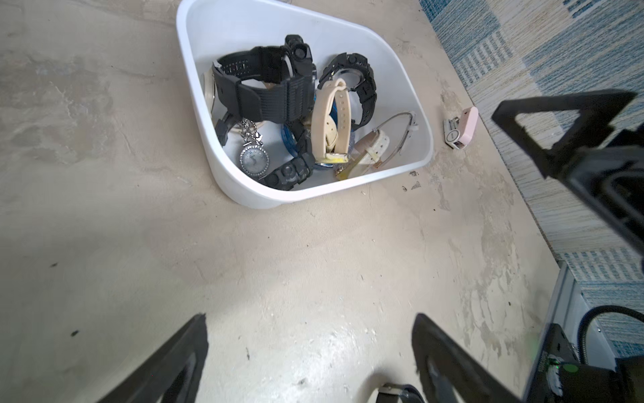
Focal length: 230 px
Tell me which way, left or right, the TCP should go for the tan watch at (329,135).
right
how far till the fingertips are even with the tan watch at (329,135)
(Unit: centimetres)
Around 12.9 centimetres forward.
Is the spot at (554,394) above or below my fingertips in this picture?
The spot at (554,394) appears below the fingertips in the picture.
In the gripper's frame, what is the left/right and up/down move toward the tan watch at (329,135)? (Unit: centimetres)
It's 1.6 centimetres to the right and 4.5 centimetres up.
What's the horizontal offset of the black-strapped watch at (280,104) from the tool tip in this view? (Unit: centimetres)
Looks like 2.1 centimetres to the left.
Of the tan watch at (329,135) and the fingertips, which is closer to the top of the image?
The tan watch at (329,135) is closer to the top edge than the fingertips.
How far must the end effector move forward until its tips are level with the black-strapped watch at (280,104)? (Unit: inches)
I'd say 4.0 inches.
